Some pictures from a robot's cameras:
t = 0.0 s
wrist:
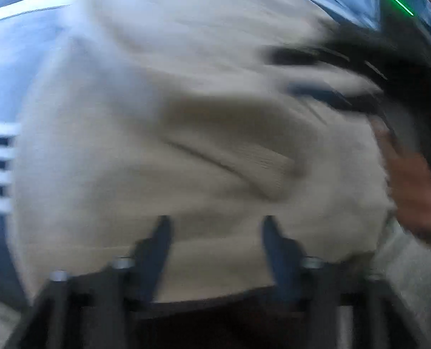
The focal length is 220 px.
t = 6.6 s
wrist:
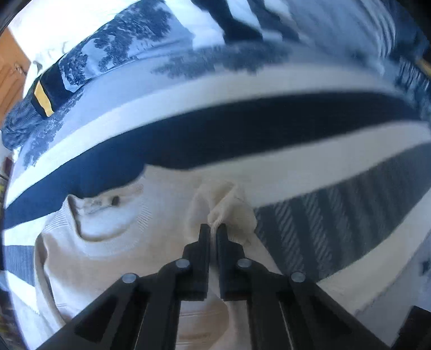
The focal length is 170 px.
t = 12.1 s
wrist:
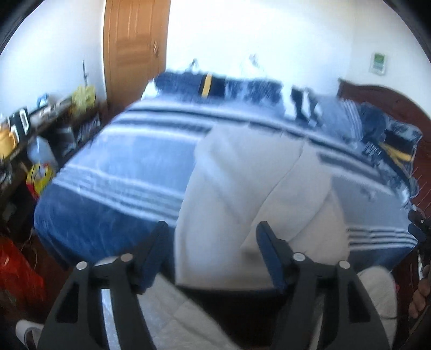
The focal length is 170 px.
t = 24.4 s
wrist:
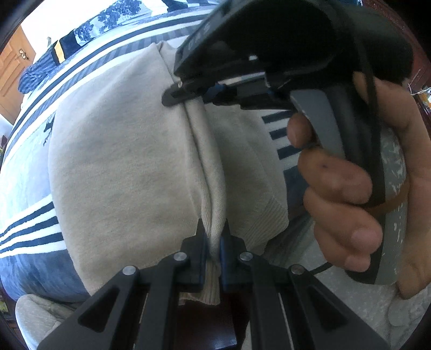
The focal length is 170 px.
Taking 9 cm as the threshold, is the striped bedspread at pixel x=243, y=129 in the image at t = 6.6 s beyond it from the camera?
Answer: yes
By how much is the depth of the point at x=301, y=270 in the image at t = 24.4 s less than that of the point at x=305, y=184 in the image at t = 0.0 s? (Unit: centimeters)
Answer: 11.2 cm
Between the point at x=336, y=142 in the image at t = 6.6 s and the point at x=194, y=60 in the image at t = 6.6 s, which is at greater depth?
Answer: the point at x=194, y=60 in the image at t = 6.6 s
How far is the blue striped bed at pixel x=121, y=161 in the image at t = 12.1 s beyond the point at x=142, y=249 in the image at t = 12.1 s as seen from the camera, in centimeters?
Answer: about 38.1 cm
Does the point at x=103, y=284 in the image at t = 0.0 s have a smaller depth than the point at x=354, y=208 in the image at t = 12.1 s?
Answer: yes
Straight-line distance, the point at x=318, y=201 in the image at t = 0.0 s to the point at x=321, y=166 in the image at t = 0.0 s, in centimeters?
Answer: about 3.2 cm
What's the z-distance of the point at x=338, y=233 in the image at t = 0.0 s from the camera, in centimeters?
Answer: about 18.7 cm
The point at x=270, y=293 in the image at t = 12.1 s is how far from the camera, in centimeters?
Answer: about 25.4 cm
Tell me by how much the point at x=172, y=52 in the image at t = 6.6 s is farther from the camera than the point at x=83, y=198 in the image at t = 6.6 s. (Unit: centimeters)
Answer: about 13.8 cm
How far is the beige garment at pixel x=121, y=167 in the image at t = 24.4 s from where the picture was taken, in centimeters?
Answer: about 12.9 cm
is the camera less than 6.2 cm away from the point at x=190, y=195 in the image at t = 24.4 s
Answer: no
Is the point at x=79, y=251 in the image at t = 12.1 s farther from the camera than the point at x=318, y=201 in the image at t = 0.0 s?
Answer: yes
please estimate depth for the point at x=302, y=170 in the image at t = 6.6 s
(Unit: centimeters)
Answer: about 16.4 cm
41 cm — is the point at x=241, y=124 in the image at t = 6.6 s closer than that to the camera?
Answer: yes
